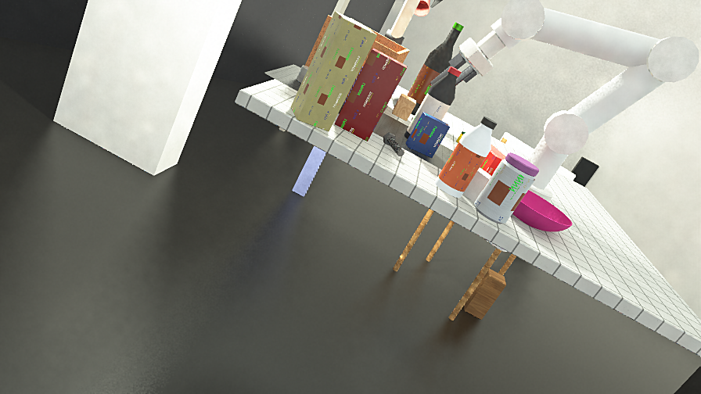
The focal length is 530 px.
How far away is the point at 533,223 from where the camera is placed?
1.127 metres

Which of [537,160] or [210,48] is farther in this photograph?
[210,48]

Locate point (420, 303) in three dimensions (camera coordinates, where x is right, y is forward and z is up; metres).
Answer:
(0.341, 2.581, -0.520)

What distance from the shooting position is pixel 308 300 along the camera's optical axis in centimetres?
215.6

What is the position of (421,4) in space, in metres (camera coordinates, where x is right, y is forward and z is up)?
(0.289, 2.165, 0.787)

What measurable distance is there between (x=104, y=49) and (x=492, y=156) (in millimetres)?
1817

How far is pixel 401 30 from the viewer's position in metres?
1.691

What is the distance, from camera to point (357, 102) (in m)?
1.105

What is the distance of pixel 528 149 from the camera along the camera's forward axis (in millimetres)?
2730

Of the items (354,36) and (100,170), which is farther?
(100,170)

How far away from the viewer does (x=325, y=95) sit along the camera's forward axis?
40.04 inches

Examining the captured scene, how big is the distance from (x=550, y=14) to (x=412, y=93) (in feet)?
1.575

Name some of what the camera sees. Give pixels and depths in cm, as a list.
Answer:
- bottle (437, 98): 128.5 cm
- box (332, 71): 99.7 cm

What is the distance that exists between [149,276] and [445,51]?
1234 millimetres

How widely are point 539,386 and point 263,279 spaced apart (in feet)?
4.471

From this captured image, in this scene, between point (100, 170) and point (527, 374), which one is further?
point (527, 374)

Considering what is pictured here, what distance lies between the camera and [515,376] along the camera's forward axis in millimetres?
2406

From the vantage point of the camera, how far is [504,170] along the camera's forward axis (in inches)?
40.41
